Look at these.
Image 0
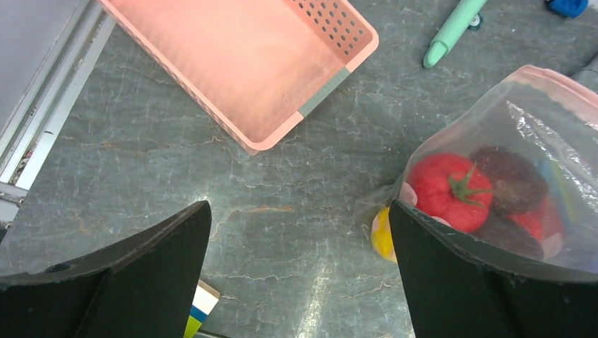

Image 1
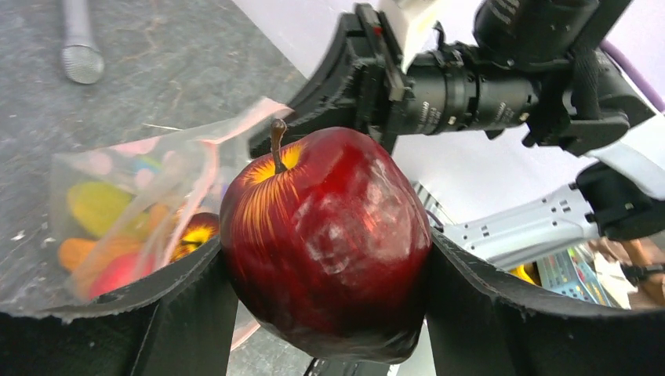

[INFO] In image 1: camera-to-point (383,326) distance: 10.5 cm
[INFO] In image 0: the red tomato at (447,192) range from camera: 27.6 cm
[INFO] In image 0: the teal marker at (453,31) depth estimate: 45.4 cm
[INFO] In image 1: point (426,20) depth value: 17.6 cm
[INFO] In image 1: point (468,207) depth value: 83.0 cm
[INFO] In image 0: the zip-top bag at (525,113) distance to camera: 18.9 cm
